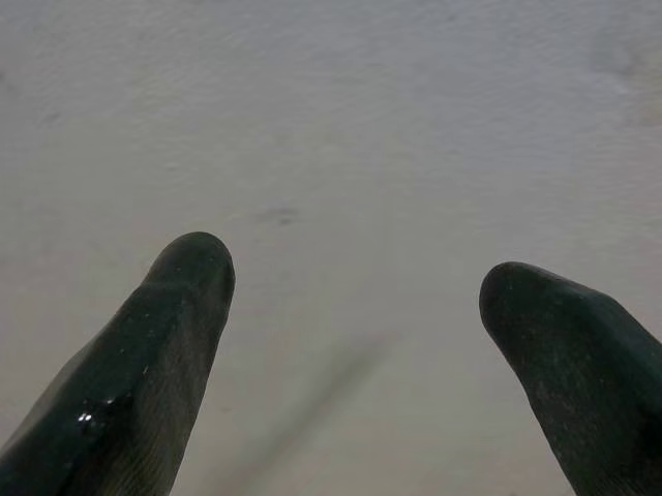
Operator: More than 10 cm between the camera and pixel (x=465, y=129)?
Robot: Yes
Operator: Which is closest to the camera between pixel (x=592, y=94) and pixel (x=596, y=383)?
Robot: Pixel (x=596, y=383)
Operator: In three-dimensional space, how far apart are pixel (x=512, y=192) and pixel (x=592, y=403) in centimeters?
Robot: 23.0 cm
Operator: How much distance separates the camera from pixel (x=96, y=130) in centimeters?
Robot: 24.9 cm
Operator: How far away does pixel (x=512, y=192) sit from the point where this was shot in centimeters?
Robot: 27.5 cm
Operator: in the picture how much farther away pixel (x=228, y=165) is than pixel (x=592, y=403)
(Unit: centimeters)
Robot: 19.6 cm
